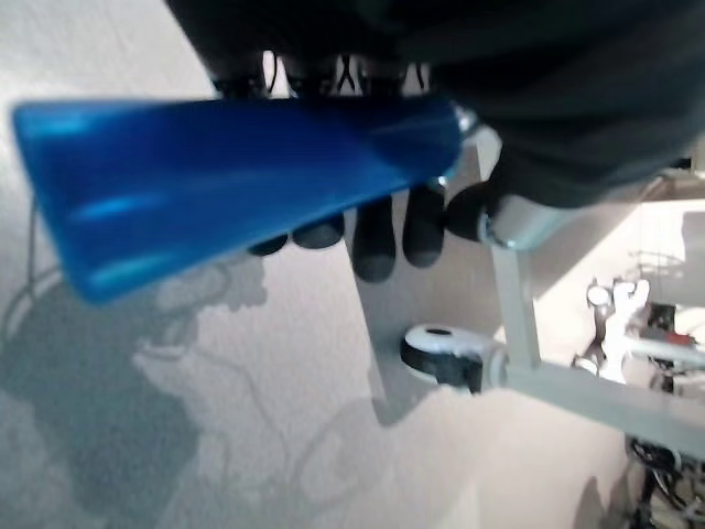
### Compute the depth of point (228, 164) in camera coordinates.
~7.1 cm

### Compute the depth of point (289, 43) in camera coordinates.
~7.6 cm

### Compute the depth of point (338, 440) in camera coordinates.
~50.8 cm

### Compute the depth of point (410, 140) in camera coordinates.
~10.4 cm

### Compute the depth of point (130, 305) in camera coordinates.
~34.3 cm

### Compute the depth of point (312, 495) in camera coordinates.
~48.9 cm

